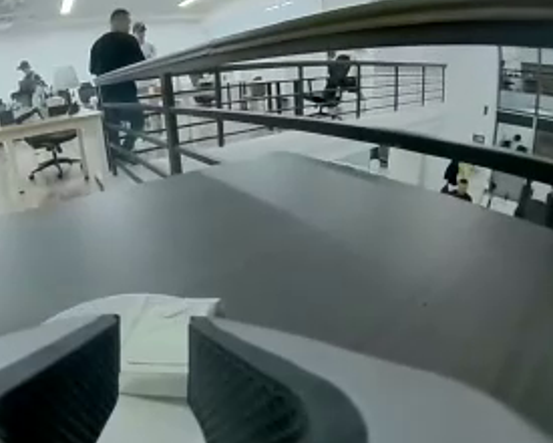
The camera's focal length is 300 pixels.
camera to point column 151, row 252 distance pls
11.3 in

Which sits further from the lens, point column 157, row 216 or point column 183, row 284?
Point column 157, row 216

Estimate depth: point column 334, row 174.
19.7 in

